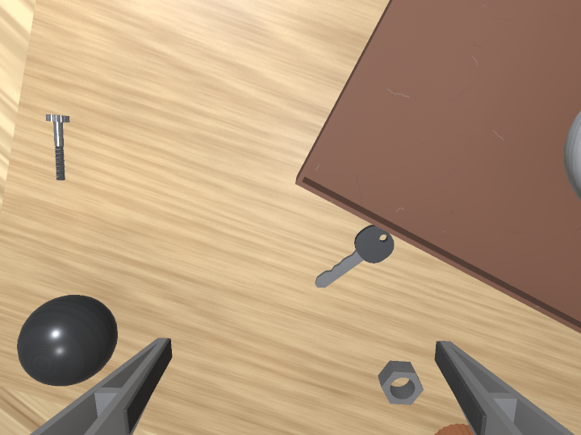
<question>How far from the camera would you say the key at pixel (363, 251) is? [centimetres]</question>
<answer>approx. 19.4 cm</answer>
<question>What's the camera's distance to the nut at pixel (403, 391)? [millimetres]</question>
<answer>approx. 210 mm</answer>
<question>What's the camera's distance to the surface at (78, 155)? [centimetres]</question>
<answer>approx. 19.3 cm</answer>
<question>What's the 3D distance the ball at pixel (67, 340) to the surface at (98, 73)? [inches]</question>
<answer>approx. 4.8 in</answer>
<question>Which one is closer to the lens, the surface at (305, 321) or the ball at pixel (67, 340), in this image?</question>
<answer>the ball at pixel (67, 340)</answer>
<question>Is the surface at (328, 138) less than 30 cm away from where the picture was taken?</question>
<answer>yes</answer>
